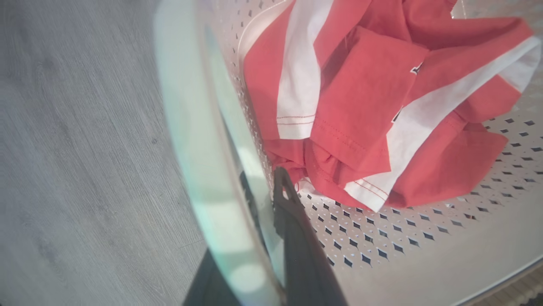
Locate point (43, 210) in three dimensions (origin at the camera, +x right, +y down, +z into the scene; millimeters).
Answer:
(-473, 132, 408)

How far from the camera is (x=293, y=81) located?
143mm

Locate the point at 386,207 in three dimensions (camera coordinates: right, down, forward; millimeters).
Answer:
(103, 53, 183)

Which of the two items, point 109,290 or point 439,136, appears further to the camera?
point 109,290

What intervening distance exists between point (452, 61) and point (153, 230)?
0.53m

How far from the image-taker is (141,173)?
1.354ft

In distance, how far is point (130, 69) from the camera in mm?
376

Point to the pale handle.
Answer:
[200,170]

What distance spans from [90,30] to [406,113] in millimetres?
503

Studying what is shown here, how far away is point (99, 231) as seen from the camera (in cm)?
42.9

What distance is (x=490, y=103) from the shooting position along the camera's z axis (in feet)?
0.45

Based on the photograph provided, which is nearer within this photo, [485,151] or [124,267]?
[485,151]

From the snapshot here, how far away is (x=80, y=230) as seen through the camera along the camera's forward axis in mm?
424

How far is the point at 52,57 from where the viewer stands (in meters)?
0.36

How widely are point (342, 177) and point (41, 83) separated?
0.55 meters

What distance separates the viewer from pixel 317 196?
0.19 meters

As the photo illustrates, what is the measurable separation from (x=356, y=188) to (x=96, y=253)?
560 millimetres

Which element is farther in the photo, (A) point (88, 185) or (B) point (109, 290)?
(B) point (109, 290)
